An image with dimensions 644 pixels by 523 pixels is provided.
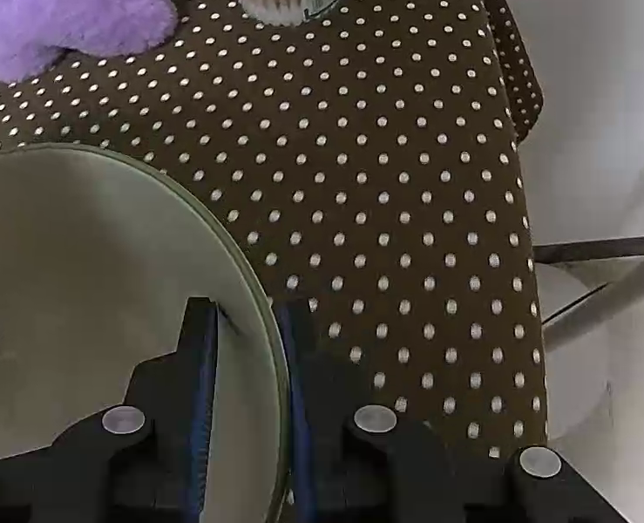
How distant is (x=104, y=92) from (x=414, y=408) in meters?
0.196

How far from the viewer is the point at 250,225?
0.667ft

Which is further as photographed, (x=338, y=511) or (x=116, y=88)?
(x=116, y=88)

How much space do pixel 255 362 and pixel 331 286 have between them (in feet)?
0.291

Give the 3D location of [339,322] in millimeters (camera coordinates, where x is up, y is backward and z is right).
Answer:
(-22, -188, 6)

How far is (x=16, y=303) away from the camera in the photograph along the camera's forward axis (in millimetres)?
136

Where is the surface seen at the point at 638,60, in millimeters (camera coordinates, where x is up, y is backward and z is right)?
(162, -396, 290)

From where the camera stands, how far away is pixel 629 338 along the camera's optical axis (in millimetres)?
845

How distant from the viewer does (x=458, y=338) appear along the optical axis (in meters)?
0.182

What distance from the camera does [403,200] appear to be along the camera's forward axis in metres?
0.201

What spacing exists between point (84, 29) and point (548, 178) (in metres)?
0.546

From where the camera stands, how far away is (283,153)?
0.695ft

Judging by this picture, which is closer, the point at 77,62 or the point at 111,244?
the point at 111,244

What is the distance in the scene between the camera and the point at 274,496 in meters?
0.093

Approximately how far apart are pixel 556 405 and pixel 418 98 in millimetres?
769

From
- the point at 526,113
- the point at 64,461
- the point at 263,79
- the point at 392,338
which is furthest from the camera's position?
the point at 526,113

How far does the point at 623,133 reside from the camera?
1.654 feet

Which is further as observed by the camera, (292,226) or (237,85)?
(237,85)

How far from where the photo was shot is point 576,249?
832mm

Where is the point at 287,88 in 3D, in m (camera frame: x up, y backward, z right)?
(0.074, -0.223, -0.014)

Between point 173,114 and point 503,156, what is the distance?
14.2 centimetres

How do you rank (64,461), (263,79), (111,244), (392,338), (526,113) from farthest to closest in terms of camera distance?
1. (526,113)
2. (263,79)
3. (392,338)
4. (111,244)
5. (64,461)

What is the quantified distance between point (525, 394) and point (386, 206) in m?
0.087
